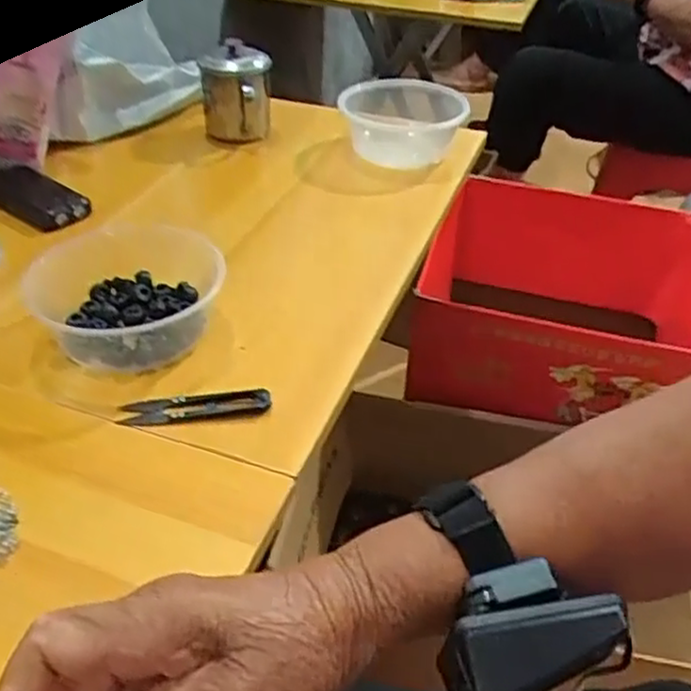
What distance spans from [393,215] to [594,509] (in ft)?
1.765

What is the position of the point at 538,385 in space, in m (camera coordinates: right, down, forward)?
(0.235, 0.049, 0.884)

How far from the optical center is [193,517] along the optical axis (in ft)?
1.422

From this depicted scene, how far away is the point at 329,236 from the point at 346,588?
22.39 inches

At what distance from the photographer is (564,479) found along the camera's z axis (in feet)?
1.007

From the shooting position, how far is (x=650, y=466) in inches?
11.68

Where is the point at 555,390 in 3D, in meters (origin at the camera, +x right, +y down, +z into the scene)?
(0.255, 0.054, 0.882)

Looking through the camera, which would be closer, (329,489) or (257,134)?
(257,134)

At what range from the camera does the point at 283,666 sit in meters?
0.262

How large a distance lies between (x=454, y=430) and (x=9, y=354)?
54.7 centimetres

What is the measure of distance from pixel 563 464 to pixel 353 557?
9.8 cm

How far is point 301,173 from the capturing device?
770 mm

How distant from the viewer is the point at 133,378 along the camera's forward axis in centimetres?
52.0

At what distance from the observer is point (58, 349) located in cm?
53.3

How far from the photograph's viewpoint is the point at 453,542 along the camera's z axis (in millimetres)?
294

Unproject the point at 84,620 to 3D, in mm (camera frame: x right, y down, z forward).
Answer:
(-95, 100, 264)

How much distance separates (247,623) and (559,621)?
0.115m

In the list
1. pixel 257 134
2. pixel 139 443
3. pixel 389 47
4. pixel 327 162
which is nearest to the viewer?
pixel 139 443

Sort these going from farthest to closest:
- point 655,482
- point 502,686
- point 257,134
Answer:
point 257,134 → point 655,482 → point 502,686

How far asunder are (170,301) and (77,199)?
20.8 cm

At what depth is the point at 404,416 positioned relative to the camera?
2.967ft

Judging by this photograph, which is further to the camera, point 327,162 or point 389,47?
point 389,47

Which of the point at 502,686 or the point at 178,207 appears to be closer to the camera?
the point at 502,686
